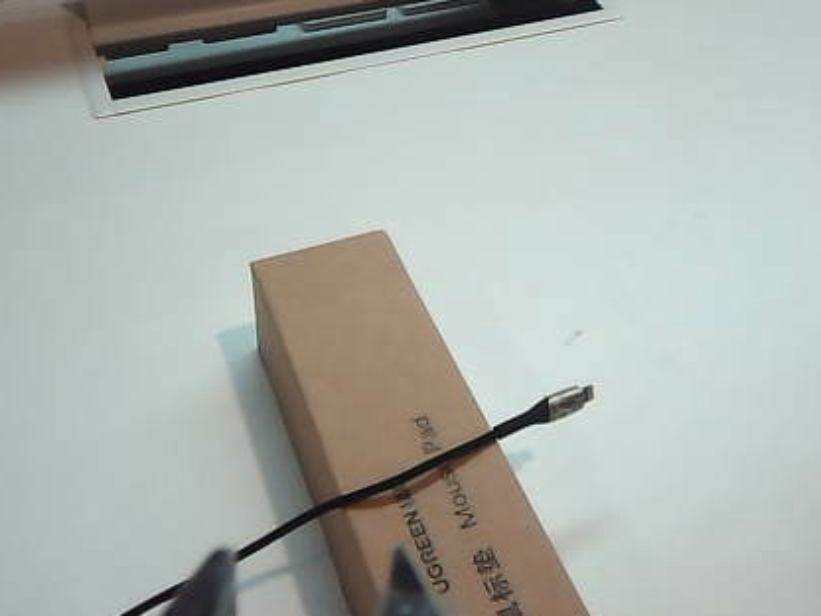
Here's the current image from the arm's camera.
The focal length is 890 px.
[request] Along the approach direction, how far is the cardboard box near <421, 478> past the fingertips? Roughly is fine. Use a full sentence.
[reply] The cardboard box near <421, 478> lies ahead of the gripper tips, along the gripper axis, by 18 cm.
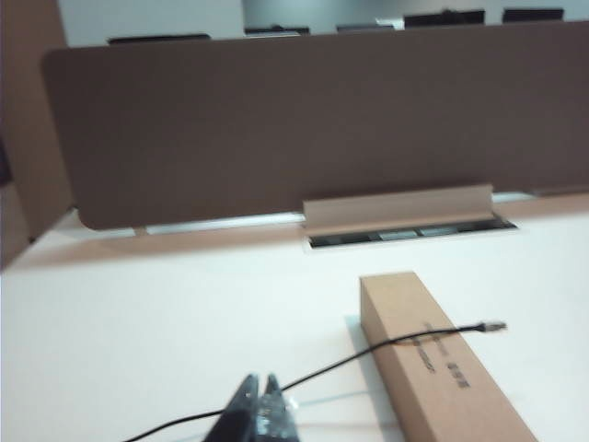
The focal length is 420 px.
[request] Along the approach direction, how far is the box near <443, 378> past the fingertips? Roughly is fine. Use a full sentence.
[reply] The box near <443, 378> lies ahead of the gripper tips, along the gripper axis, by 17 cm.
